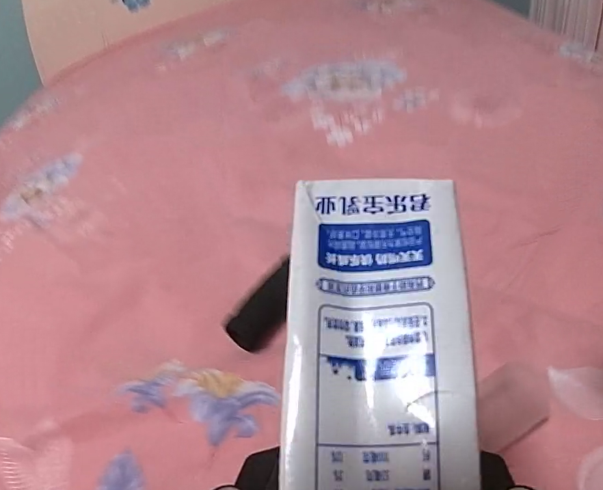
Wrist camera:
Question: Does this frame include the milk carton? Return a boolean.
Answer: true

